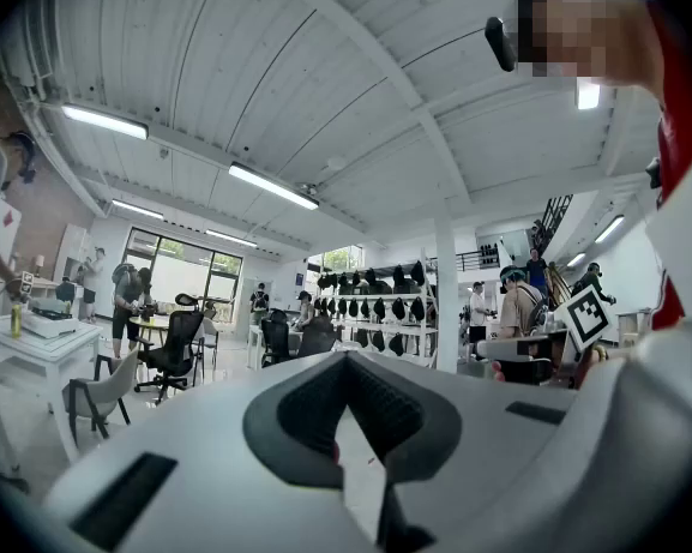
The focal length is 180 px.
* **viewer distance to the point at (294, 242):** 451 centimeters
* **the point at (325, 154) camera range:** 182 centimeters
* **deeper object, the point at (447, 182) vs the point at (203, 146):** The point at (447, 182)
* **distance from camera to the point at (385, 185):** 231 centimeters
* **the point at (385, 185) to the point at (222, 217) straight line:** 332 centimeters
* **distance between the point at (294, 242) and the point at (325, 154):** 296 centimeters
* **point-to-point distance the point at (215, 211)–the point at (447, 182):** 427 centimeters
